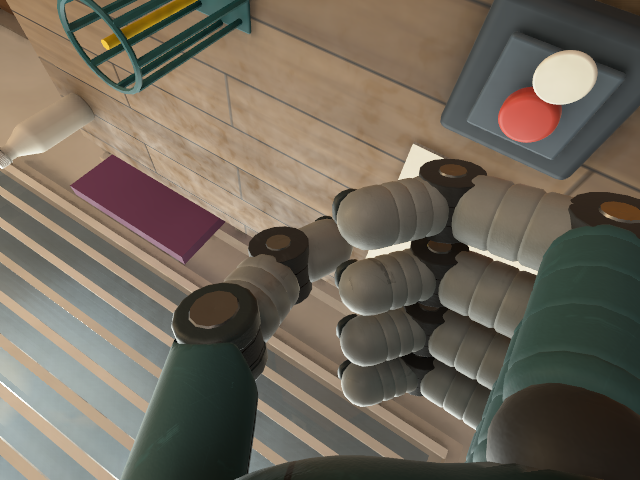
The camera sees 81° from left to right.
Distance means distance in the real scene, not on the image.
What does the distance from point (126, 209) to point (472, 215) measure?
108.4cm

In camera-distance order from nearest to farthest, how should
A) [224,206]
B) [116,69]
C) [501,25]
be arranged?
[501,25]
[116,69]
[224,206]

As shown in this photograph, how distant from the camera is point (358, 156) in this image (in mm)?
423

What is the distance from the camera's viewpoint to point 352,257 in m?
0.587

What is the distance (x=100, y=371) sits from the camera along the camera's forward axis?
1092 mm

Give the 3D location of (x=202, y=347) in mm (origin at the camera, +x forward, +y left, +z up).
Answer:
(89, 28, -26)

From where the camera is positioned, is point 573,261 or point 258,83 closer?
point 573,261

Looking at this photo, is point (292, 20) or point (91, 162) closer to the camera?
point (292, 20)

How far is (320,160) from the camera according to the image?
0.463 meters

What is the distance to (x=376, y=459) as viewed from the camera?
41mm

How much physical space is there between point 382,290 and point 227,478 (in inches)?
2.11

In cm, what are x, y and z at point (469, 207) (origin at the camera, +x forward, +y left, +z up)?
(8.4, -3.4, 0.7)

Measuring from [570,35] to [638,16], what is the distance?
0.036 metres

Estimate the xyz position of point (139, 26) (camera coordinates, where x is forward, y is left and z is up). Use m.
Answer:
(0.302, 0.146, 0.173)

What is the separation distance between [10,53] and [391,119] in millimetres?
2553

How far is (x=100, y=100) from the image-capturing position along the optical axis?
2.166ft

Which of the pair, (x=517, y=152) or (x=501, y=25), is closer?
(x=501, y=25)

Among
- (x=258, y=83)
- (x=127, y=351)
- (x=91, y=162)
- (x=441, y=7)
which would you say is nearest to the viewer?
(x=441, y=7)

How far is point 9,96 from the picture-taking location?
72.47 inches

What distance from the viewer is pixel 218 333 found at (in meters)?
0.093

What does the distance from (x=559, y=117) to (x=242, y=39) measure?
1.018 feet

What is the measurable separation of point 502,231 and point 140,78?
29.9 centimetres

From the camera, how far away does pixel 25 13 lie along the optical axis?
1.918 feet
